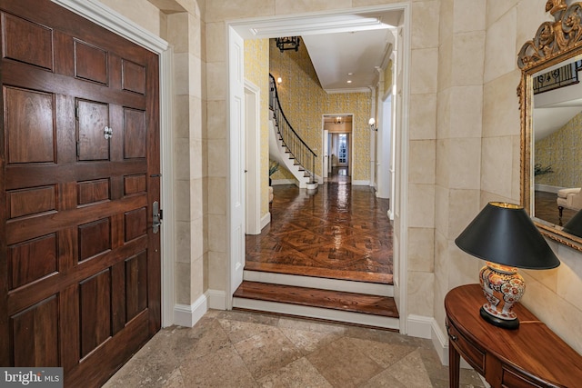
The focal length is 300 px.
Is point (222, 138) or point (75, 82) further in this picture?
point (222, 138)

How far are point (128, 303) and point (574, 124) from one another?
2.70m

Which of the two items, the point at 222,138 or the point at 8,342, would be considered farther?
the point at 222,138

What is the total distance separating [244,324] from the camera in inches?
102

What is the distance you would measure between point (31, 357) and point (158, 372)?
781 mm

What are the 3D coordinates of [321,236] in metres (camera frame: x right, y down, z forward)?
(0.45, 0.63, 4.39)

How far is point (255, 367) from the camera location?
209 cm

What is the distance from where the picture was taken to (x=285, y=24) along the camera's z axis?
2.49 m

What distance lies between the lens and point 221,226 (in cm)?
275

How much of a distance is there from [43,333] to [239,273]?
1.68 metres

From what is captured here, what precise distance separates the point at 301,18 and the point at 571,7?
68.5 inches

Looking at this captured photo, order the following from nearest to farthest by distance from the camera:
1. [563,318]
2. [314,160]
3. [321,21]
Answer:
[563,318], [321,21], [314,160]

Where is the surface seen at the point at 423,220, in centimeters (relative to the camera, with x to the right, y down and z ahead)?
(104, 21, 235)

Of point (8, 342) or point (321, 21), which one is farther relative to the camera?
point (321, 21)

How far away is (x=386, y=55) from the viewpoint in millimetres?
6785

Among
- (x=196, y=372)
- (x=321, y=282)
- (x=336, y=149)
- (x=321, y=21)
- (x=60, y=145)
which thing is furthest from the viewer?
(x=336, y=149)

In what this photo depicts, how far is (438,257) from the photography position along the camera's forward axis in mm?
2254

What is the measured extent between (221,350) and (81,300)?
104 cm

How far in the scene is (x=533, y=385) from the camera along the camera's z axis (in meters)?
1.07

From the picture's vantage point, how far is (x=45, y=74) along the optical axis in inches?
58.8

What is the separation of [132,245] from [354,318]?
1883 mm

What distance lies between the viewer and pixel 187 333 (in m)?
2.45

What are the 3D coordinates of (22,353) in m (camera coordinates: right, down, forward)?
(-1.30, 0.77, 1.44)
